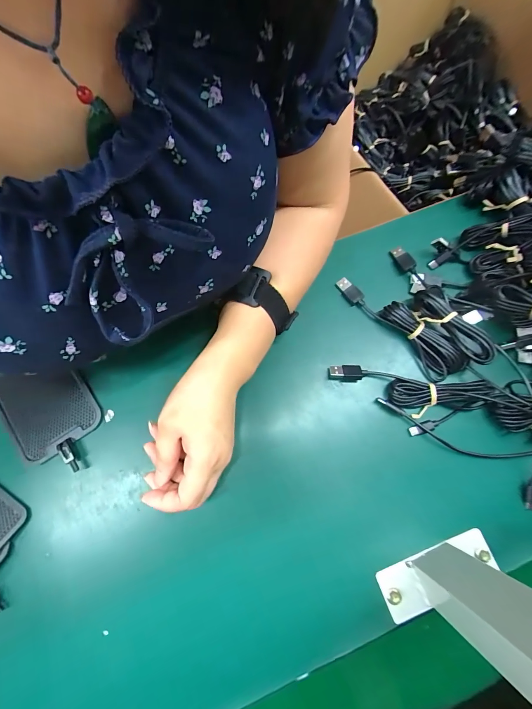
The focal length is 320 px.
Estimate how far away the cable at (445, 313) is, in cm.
32.3
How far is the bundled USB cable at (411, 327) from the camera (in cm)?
32.5
